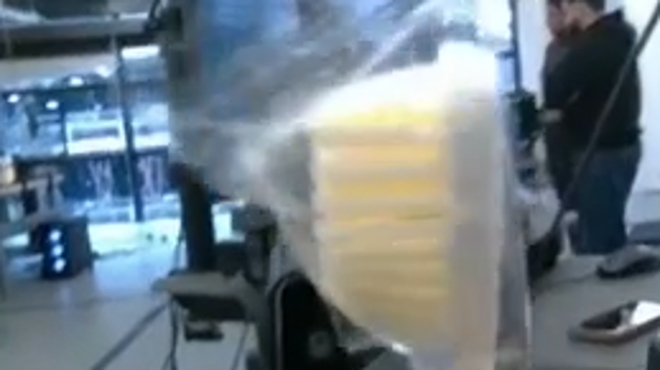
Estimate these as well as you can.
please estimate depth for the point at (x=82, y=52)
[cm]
566.8 centimetres.
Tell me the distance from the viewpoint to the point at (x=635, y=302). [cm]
108.3 centimetres.
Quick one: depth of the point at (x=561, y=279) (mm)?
1260 millimetres.
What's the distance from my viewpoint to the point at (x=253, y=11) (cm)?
116.5 centimetres.
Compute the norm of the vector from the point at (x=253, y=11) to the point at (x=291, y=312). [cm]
94.4 centimetres.
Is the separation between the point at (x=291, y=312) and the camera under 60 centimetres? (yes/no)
Yes.
